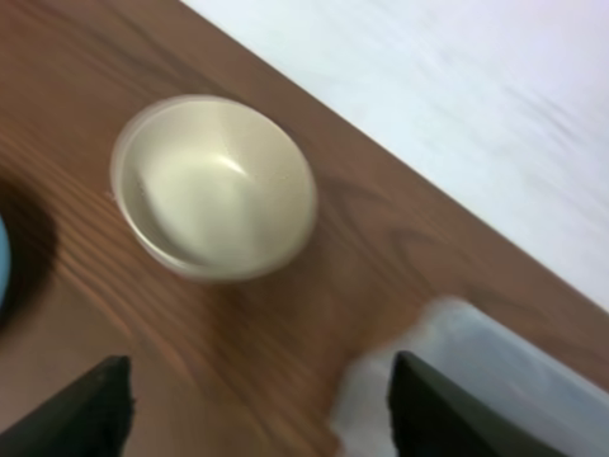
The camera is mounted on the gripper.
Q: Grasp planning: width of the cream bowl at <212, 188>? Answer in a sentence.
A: The physical width of the cream bowl at <212, 188> comes out to 17.4 centimeters.
